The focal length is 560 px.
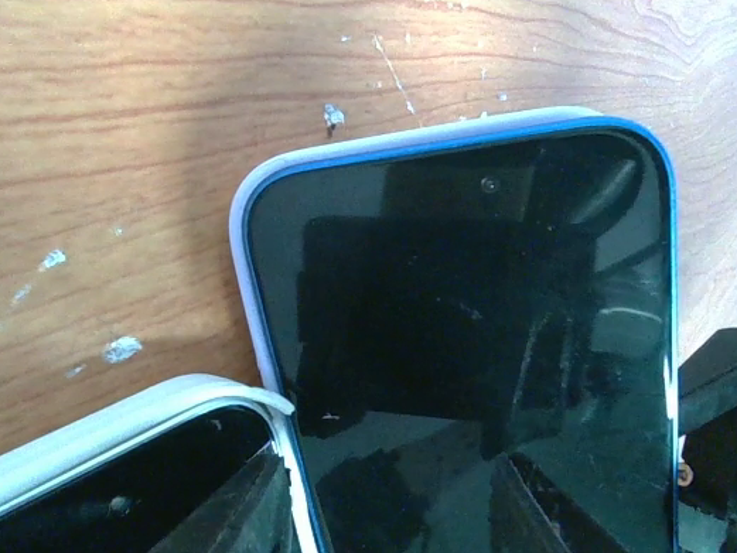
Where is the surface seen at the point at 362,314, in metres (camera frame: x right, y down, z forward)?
(-0.001, 0.007, 0.100)

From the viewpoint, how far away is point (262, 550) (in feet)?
0.257

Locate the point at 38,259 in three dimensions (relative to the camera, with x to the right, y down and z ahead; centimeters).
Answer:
(-5.0, -0.3, 8.5)

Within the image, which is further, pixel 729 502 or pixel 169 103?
pixel 729 502

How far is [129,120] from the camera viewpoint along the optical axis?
94 millimetres

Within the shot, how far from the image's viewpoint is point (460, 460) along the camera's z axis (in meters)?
0.108

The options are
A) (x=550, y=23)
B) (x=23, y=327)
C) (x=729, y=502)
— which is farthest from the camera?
(x=550, y=23)

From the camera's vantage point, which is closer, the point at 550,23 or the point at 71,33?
the point at 71,33

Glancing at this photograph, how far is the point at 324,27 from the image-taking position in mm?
124

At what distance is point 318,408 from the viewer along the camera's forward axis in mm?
101

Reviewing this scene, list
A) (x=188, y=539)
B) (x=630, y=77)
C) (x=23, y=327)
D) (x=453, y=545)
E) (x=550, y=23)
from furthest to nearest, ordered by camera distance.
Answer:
(x=630, y=77), (x=550, y=23), (x=453, y=545), (x=23, y=327), (x=188, y=539)

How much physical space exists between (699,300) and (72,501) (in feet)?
1.319

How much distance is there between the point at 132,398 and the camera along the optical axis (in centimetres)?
9.4

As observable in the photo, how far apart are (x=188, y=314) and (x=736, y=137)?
1.610ft

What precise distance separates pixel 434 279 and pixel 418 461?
3.6 cm

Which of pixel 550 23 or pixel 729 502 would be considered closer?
pixel 729 502

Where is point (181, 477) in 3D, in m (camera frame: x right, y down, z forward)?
(-0.030, 0.033, 0.090)

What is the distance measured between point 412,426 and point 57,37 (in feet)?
0.289

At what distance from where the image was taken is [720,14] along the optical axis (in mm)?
390

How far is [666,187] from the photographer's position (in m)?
0.108

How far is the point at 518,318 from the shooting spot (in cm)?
10.6

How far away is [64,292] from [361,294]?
0.048 metres

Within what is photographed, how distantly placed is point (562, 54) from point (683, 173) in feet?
0.573
